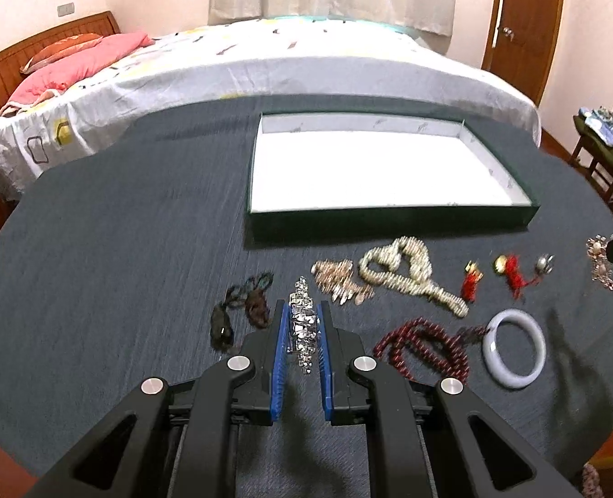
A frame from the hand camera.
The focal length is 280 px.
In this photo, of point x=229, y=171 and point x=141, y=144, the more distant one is point x=141, y=144.
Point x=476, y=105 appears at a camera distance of 54.1 cm.
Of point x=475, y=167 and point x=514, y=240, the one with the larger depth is point x=475, y=167.
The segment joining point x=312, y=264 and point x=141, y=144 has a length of 37.5 cm.
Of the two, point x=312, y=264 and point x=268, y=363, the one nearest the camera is point x=268, y=363.
